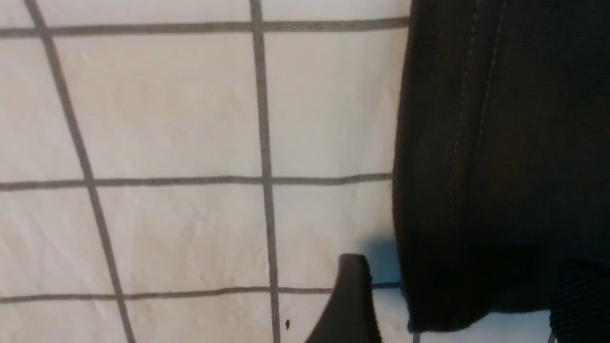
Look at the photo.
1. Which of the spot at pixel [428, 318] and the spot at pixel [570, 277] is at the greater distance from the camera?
The spot at pixel [428, 318]
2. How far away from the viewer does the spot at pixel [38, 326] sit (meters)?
0.142 m
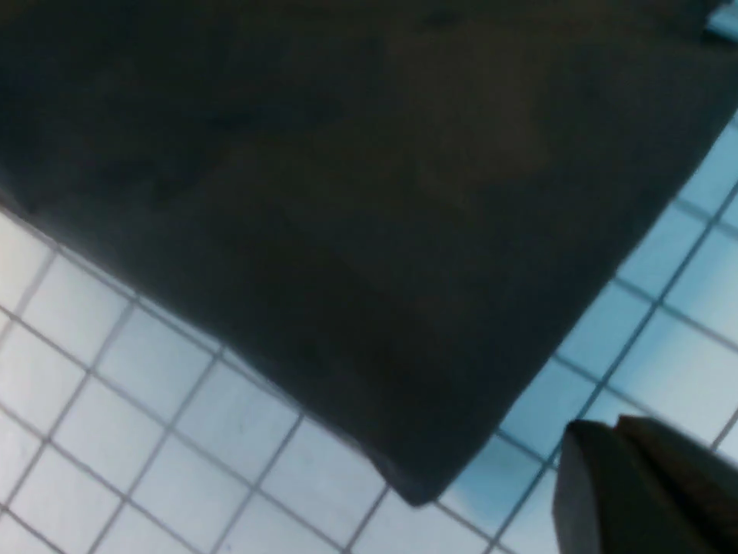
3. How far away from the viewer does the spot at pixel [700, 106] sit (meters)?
0.270 m
